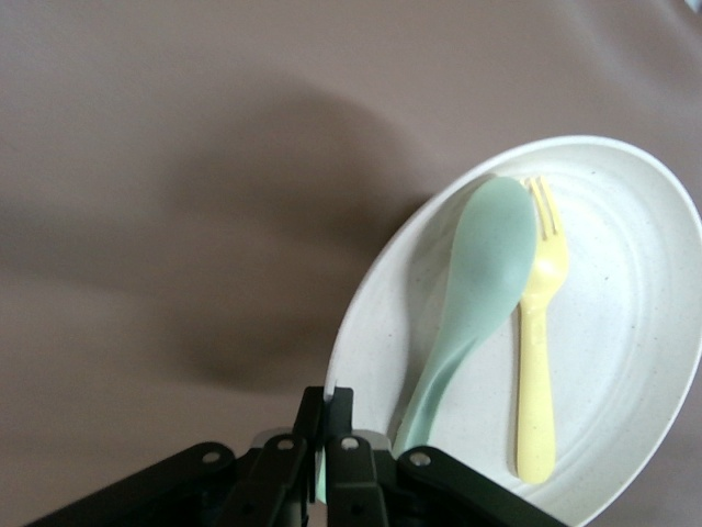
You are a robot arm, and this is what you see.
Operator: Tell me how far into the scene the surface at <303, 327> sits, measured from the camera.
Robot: The surface at <303, 327> sits about 29.3 cm away.
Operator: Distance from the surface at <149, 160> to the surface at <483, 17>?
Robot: approx 22.4 cm
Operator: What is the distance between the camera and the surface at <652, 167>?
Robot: Its depth is about 16.6 cm.
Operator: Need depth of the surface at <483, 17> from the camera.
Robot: It's roughly 27.2 cm from the lens.
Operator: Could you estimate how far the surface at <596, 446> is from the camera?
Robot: About 22.2 cm.
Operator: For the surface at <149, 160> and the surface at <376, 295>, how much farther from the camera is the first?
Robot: 6.8 cm.
